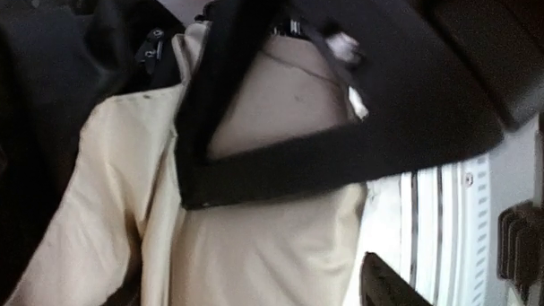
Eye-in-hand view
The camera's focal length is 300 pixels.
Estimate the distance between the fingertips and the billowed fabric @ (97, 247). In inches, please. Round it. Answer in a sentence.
The Euclidean distance from the gripper fingertips to the billowed fabric @ (97, 247) is 2 inches.
